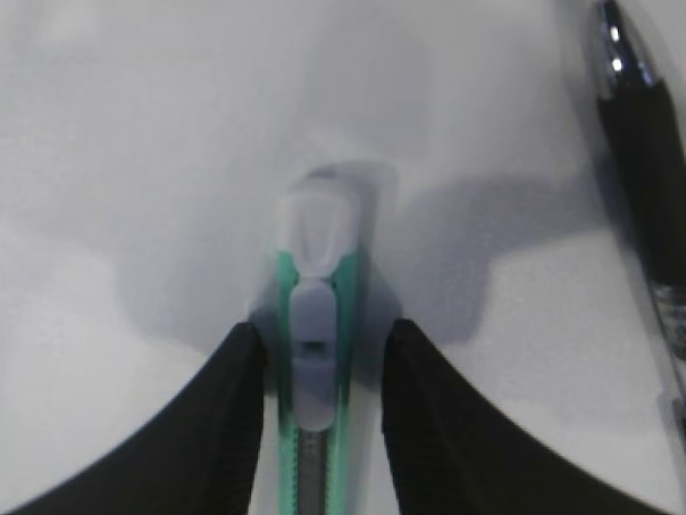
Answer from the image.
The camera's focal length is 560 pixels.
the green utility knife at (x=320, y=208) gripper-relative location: Right 0.0 cm; up 3.3 cm; back 0.5 cm
